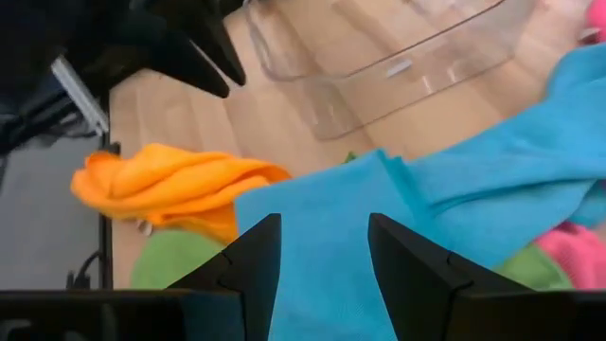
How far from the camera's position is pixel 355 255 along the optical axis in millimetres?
207

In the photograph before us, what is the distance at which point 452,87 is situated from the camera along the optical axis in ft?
1.033

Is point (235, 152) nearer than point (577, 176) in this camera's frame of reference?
No

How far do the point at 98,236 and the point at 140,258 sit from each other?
184mm

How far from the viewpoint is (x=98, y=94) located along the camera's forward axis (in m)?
0.537

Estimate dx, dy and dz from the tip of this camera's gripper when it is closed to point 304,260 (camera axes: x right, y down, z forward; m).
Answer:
(-0.007, 0.044, 0.108)

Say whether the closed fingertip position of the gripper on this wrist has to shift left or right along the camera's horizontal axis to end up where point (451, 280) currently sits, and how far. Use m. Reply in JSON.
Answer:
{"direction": "right", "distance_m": 0.020}

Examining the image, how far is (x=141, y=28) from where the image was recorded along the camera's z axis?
0.169 meters

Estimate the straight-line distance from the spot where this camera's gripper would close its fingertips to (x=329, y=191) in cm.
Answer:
13.4

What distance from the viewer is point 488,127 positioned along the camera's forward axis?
28.3cm

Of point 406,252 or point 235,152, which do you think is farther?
point 235,152

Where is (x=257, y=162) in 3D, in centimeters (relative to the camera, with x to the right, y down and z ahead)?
(-4.4, -1.0, 32.1)

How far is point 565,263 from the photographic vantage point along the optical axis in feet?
0.615

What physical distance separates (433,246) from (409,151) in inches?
9.25

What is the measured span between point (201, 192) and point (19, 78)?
18.7 cm

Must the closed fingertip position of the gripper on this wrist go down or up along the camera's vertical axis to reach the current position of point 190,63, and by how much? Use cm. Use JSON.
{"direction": "up", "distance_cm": 8.5}

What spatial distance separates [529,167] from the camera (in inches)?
8.62

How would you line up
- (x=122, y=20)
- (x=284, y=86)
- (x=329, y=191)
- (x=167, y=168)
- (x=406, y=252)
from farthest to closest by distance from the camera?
(x=284, y=86), (x=167, y=168), (x=329, y=191), (x=122, y=20), (x=406, y=252)

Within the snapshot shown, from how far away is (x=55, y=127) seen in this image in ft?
1.848

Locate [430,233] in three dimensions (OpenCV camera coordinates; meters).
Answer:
(0.086, 0.040, 0.200)

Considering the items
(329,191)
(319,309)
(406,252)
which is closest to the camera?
(406,252)

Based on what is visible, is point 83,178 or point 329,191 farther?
point 83,178

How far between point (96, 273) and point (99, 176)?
0.378ft

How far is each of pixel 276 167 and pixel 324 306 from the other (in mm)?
153

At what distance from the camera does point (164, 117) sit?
46.1 centimetres

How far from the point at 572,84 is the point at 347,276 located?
25.3 cm

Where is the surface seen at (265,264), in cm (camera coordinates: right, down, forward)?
(-0.8, 2.3, 7.8)
